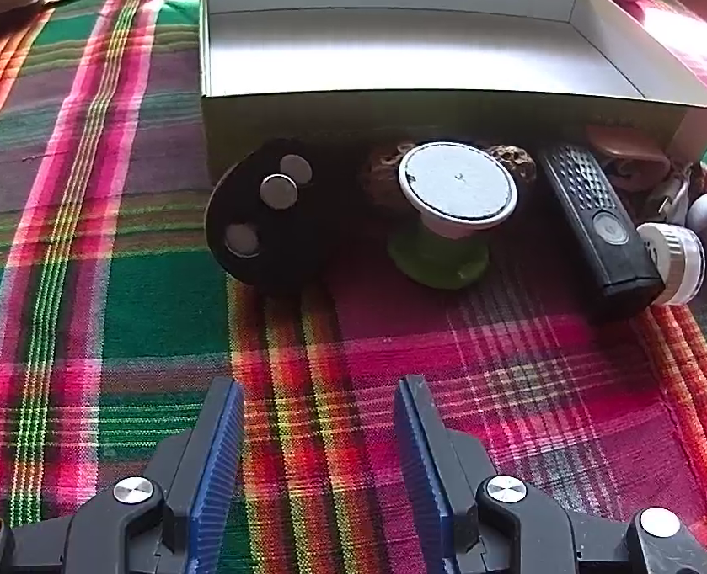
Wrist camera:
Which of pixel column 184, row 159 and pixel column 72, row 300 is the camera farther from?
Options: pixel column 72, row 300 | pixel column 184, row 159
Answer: pixel column 184, row 159
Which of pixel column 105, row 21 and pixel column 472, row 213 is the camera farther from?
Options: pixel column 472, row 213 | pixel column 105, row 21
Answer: pixel column 105, row 21
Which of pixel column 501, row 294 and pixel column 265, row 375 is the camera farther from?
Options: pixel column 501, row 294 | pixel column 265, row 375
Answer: pixel column 501, row 294
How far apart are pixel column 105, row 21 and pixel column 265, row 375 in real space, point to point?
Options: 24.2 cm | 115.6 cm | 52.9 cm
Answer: 24.2 cm
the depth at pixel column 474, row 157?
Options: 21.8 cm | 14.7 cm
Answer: 14.7 cm
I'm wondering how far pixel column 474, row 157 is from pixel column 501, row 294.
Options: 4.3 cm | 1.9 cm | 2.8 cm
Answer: 4.3 cm
